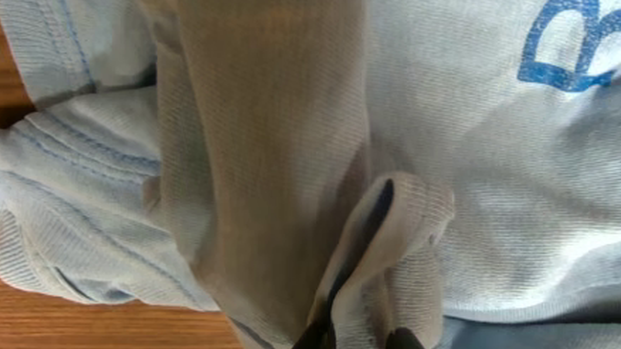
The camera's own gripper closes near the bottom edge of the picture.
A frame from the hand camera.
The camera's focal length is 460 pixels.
In the photo, does the fabric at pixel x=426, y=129 appear to the left of the hand?
(A) Yes
(B) No
(B) No

How far does the hand have to reach forward to get level with the fabric?
(A) 13.7 centimetres
(B) 5.7 centimetres
(C) 3.7 centimetres
(D) 8.8 centimetres
(B) 5.7 centimetres

Looking at this wrist-camera photo, should the end effector go up or down to be pointed right at the fabric?
(A) down
(B) up
(B) up

